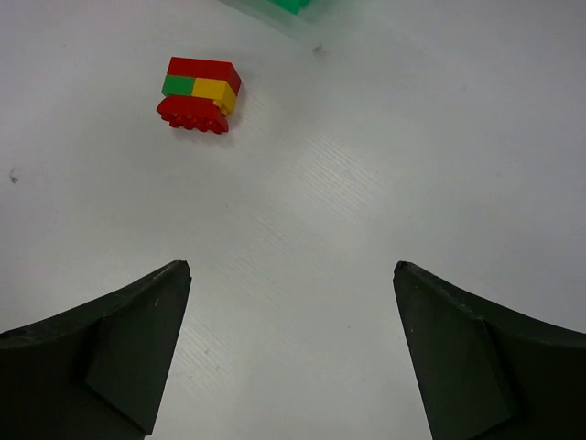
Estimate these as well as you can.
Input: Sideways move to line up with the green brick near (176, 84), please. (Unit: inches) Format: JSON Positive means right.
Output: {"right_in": -4.3}
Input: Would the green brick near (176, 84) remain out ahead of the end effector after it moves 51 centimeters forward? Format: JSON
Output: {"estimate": false}
